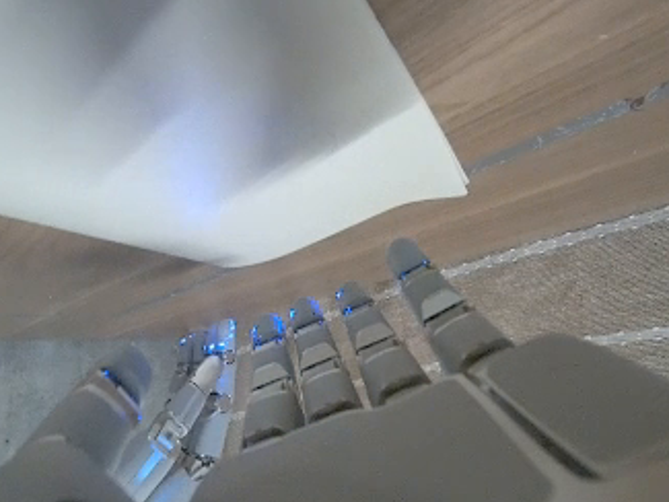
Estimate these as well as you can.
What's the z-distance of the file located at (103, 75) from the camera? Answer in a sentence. From the viewpoint of this photo, the file located at (103, 75) is 17.9 centimetres away.
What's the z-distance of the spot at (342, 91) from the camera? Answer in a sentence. From the viewpoint of this photo, the spot at (342, 91) is 21.2 centimetres away.
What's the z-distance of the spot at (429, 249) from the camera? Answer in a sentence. From the viewpoint of this photo, the spot at (429, 249) is 52.6 centimetres away.
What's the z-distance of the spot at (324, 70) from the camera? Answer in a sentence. From the viewpoint of this photo, the spot at (324, 70) is 19.8 centimetres away.
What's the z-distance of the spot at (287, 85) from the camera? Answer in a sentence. From the viewpoint of this photo, the spot at (287, 85) is 20.3 centimetres away.
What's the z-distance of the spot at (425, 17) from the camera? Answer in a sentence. From the viewpoint of this photo, the spot at (425, 17) is 17.9 centimetres away.
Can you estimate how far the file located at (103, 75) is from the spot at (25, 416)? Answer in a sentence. Measured in 3D, the distance from the spot at (25, 416) to the file located at (103, 75) is 76.5 centimetres.
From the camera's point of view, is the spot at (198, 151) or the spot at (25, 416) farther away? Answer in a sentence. Checking the spot at (25, 416) against the spot at (198, 151), the farther from the camera turns out to be the spot at (25, 416).
